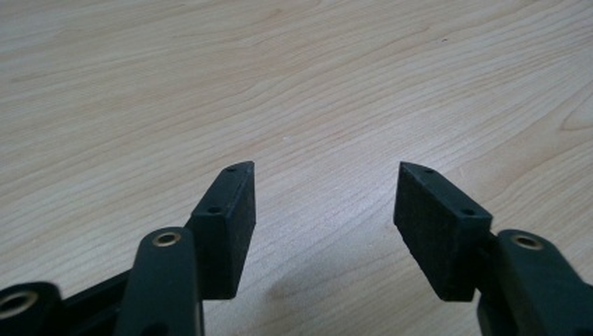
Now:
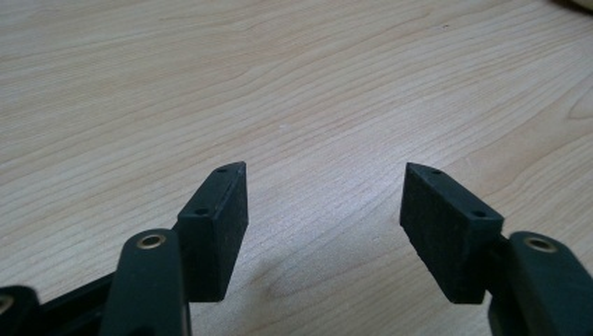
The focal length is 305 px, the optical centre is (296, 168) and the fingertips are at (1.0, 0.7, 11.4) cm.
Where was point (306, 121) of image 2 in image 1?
[309, 133]
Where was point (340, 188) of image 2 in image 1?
[339, 196]
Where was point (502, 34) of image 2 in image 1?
[499, 47]
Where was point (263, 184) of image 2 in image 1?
[266, 193]
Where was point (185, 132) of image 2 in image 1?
[195, 144]
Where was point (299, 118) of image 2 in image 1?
[302, 130]
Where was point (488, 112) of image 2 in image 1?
[483, 124]
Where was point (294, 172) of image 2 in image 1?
[295, 182]
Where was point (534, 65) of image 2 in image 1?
[530, 77]
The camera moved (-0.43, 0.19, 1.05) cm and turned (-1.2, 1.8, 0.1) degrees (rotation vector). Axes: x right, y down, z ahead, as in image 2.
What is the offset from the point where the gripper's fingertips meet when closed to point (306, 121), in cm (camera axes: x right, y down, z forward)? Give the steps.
Same point in image 1: (309, 133)
Lens distortion: small
Corrected for the turn = (309, 133) rotated by (1.2, -1.8, -0.1) degrees = (299, 127)
Disparity in x = 299 - 306 = -7 px, too small to triangulate
Estimated depth ≈ 17.0 cm
Right of the camera = (x - centre x) · depth / focal length = (306 - 296) · 17.0 / 305 = 0.6 cm
Down from the camera = (y - centre y) · depth / focal length = (121 - 168) · 17.0 / 305 = -2.6 cm
Offset = (right, down, depth) - fingertips = (0.6, -2.6, 17.0) - (1.0, 0.7, 11.4) = (-0.4, -3.3, 5.6) cm
Would the fingertips close on that exact spot? no
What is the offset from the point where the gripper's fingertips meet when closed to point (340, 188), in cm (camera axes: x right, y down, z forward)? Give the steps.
Same point in image 1: (339, 196)
Lens distortion: small
Corrected for the turn = (339, 196) rotated by (1.2, -1.8, -0.1) degrees = (329, 189)
Disparity in x = 329 - 340 = -11 px
Pixels from centre = 329 - 296 = 33 px
Depth = (focal length · move right - pixels from centre · move ahead) / disparity = (305 · (-0.43) - 33 · 1.05) / (-11) = (-131.15 - 34.65) / (-11) = -165.8 / (-11) = 15.1 cm
Right of the camera = (x - centre x) · depth / focal length = (340 - 296) · 15.1 / 305 = 2.2 cm
Down from the camera = (y - centre y) · depth / focal length = (188 - 168) · 15.1 / 305 = 1.0 cm
Offset = (right, down, depth) - fingertips = (2.2, 1.0, 15.1) - (1.0, 0.7, 11.4) = (1.2, 0.3, 3.7) cm
Would the fingertips close on that exact spot? no
